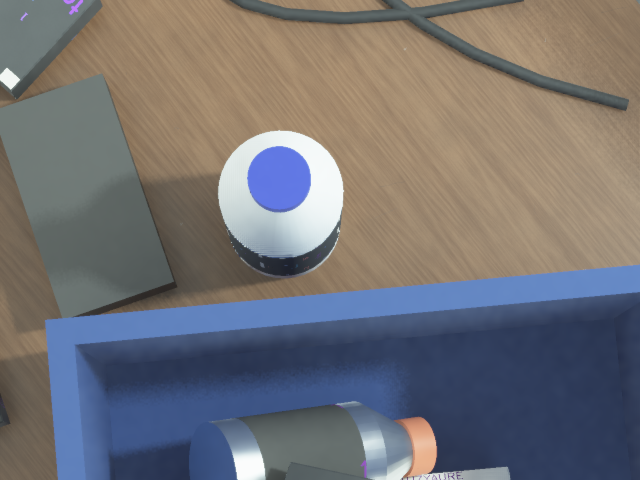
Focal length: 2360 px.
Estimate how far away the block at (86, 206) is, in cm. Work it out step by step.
Real size ≈ 12.0 cm
Endpoints: (47, 92), (121, 306)
Apparent size = sqrt((121 - 47)^2 + (306 - 92)^2) = 226 px
Distance from the camera = focal length * real size / apparent size = 2360 * 12.0 / 226 = 125.3 cm
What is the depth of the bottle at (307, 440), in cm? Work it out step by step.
Real size ≈ 12.7 cm
Endpoints: (192, 440), (434, 440)
Apparent size = 434 - 192 = 242 px
Distance from the camera = focal length * real size / apparent size = 2360 * 12.7 / 242 = 123.9 cm
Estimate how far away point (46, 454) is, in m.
1.267
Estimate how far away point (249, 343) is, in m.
1.204
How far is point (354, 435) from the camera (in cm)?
118.4
